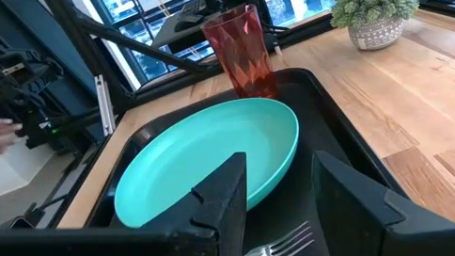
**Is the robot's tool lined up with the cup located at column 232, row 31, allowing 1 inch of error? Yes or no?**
no

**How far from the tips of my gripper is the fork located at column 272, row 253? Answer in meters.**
0.202 meters

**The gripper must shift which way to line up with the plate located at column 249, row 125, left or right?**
left

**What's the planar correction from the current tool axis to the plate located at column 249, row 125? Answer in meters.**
left by 0.017 meters / down by 0.126 meters

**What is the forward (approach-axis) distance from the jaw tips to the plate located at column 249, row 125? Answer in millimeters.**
329 millimeters

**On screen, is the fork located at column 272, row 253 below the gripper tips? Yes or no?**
yes

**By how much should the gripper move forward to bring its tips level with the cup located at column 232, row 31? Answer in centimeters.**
36.9 centimeters

